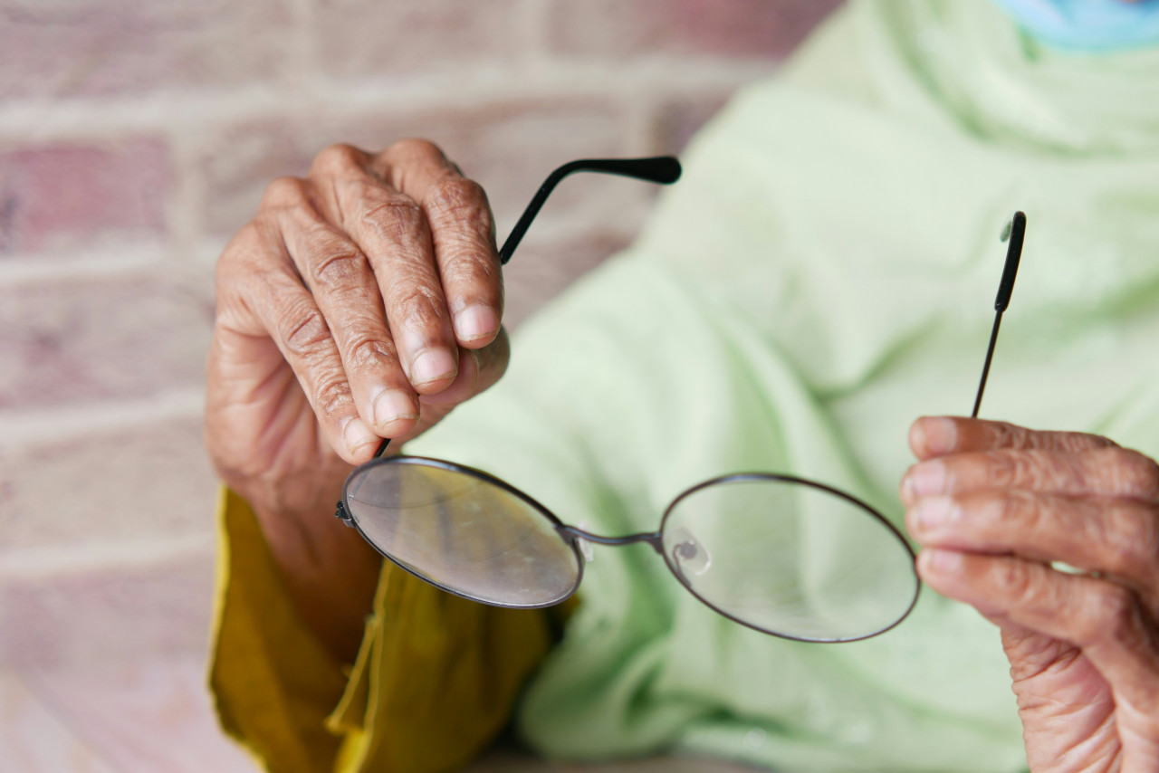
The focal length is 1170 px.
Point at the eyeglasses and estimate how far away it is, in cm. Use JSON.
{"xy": [698, 533], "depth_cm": 24.1}
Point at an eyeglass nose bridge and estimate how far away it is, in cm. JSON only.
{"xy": [616, 540], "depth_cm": 22.7}
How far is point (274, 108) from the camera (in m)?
0.33
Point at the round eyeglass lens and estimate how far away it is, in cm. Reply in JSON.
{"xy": [790, 558], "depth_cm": 26.5}
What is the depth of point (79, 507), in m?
0.36
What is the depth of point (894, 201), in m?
0.29
